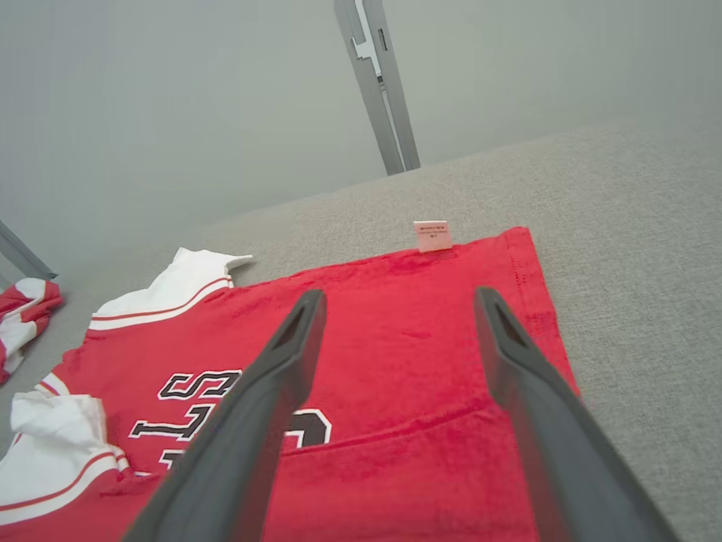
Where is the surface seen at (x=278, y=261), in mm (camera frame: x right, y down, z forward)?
(-84, -10, 387)

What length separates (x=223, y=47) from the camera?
0.677 m

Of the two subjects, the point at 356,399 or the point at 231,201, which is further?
the point at 231,201

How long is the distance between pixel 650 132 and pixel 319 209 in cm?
37.9

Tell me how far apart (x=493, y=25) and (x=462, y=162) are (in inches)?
13.71

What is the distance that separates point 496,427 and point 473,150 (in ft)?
2.204

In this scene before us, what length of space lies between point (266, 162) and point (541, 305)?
0.706 meters

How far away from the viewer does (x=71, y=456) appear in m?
0.265

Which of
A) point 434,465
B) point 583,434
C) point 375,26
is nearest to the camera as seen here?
point 583,434

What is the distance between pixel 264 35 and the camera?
0.661 meters

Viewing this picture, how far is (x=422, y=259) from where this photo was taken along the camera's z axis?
30.7 cm

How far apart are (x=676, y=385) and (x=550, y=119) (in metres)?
0.658

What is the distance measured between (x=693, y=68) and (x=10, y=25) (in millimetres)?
1237

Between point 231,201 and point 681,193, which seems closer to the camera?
point 681,193

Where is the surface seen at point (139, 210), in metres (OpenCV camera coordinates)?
(-0.525, -0.144, 0.910)

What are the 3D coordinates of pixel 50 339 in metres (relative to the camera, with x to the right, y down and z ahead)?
(-0.350, 0.078, 0.431)

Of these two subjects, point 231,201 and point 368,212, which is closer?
point 368,212

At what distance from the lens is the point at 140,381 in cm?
31.4

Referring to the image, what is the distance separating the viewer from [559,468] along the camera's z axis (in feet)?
0.202

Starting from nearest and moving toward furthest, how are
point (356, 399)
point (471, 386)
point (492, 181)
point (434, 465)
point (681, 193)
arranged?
point (434, 465)
point (471, 386)
point (356, 399)
point (681, 193)
point (492, 181)

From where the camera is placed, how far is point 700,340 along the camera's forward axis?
0.632 ft

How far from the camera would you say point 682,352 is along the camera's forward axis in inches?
7.57

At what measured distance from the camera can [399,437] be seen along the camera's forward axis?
0.208 metres
